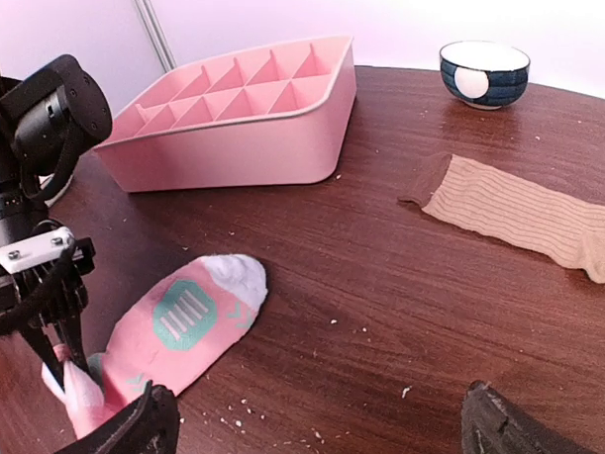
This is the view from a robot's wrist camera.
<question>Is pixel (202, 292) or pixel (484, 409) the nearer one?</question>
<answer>Pixel (484, 409)</answer>
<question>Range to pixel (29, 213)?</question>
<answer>~17.9 centimetres</answer>
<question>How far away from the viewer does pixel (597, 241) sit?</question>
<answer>~18.9 centimetres</answer>
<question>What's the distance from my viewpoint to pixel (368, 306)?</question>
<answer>~21.6 centimetres</answer>
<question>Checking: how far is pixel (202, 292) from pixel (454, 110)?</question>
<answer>~34.4 centimetres</answer>
